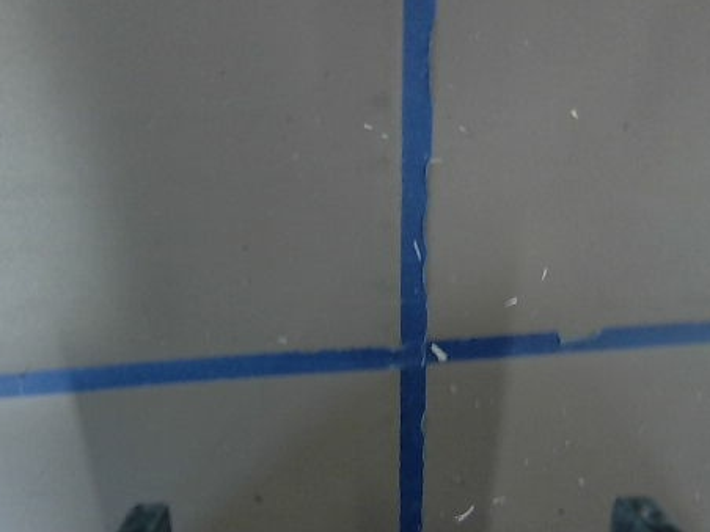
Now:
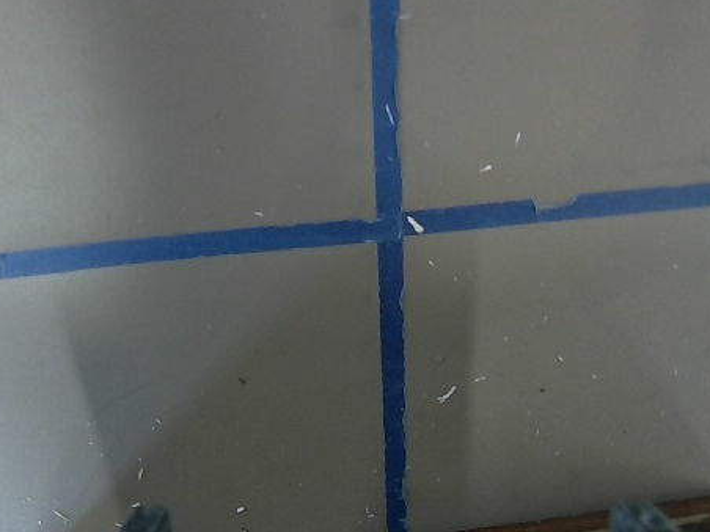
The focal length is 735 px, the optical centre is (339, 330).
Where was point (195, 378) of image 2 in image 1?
[210, 496]
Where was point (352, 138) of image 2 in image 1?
[379, 271]
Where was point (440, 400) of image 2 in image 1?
[458, 520]
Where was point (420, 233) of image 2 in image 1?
[443, 361]
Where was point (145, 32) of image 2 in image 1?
[177, 168]
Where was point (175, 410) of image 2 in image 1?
[187, 525]
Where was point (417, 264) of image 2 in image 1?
[439, 390]
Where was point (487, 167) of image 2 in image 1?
[512, 300]
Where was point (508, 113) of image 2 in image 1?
[536, 250]
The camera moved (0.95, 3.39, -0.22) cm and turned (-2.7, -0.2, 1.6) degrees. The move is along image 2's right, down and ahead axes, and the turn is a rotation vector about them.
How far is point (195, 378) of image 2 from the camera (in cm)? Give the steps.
Match in image 1: (210, 496)
Lens distortion: small
Without the rotation = (210, 496) rotated by (2.7, 0.2, -1.6) degrees = (218, 463)
Shift in y = 463 - 378 = 85 px
Pixels from centre = 463 - 330 = 133 px
Depth = (focal length × move down - pixels from centre × move ahead) / shift = (735 × 3.39 - 133 × (-0.22)) / 85 = (2491.65 - (-29.26)) / 85 = 2520.91 / 85 = 29.7 cm
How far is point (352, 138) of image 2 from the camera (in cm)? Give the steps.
Match in image 1: (379, 271)
Lens distortion: small
Without the rotation = (379, 271) rotated by (2.7, 0.2, -1.6) degrees = (380, 235)
Shift in y = 235 - 138 = 97 px
Pixels from centre = 235 - 330 = -95 px
Depth = (focal length × move down - pixels from centre × move ahead) / shift = (735 × 3.39 - (-95) × (-0.22)) / 97 = (2491.65 - 20.9) / 97 = 2470.75 / 97 = 25.5 cm
